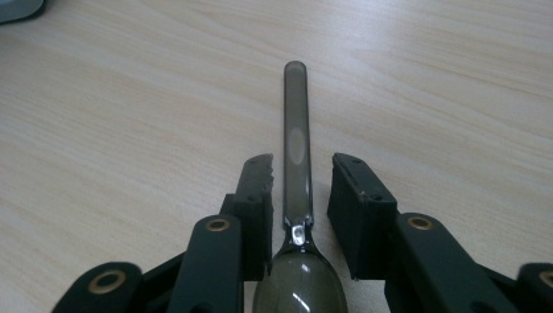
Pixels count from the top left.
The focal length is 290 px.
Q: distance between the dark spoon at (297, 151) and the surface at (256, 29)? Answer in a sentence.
The direct distance between the dark spoon at (297, 151) and the surface at (256, 29) works out to 10.1 cm.

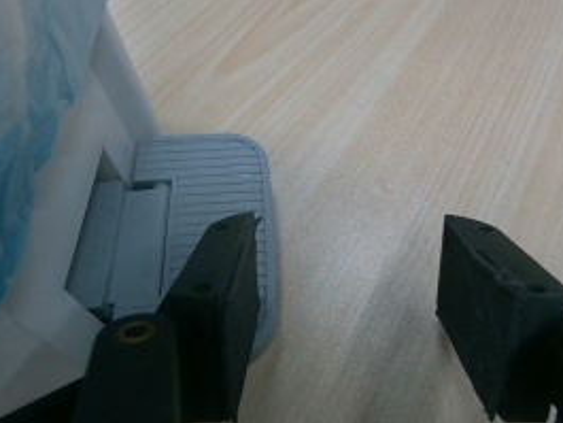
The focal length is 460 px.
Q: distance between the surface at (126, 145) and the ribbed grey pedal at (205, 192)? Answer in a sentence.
The direct distance between the surface at (126, 145) and the ribbed grey pedal at (205, 192) works out to 2.7 cm.

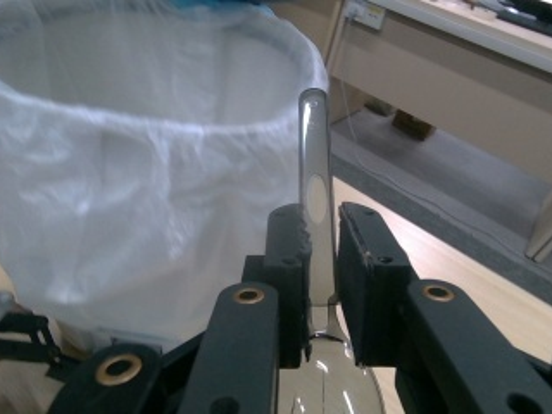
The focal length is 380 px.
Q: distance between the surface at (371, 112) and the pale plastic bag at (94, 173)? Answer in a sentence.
The direct distance between the surface at (371, 112) and the pale plastic bag at (94, 173) works out to 223.2 cm.

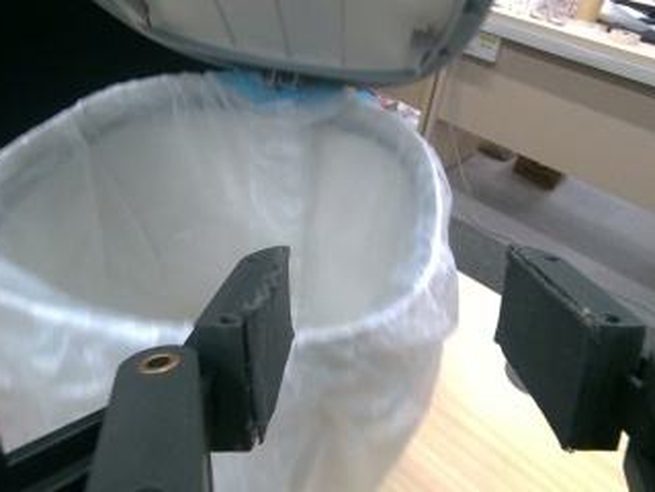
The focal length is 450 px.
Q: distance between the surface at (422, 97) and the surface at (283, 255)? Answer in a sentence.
The direct distance between the surface at (422, 97) and the surface at (283, 255) works out to 168.4 cm.

